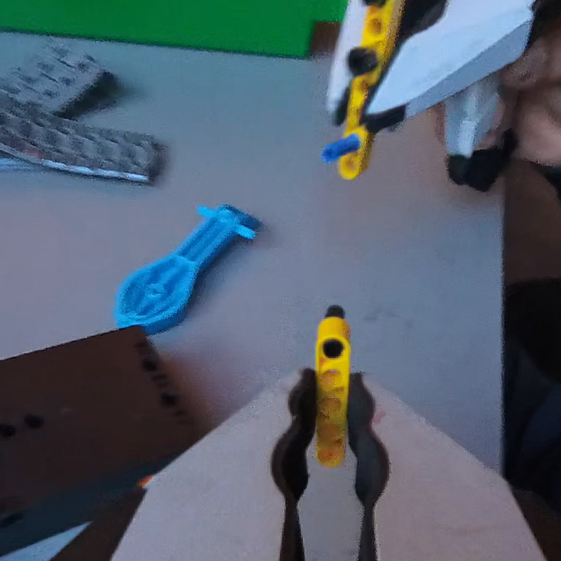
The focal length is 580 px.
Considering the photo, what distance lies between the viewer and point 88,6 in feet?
1.328

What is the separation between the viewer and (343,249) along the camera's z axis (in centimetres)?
30.9

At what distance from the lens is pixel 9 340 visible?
23.9cm

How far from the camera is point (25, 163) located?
0.314 metres

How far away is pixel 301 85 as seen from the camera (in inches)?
16.62

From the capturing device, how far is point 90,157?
0.318 meters

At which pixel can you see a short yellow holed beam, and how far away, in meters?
[331, 415], 0.132 meters

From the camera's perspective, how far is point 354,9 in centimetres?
21.8

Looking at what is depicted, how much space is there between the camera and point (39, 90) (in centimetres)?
35.0
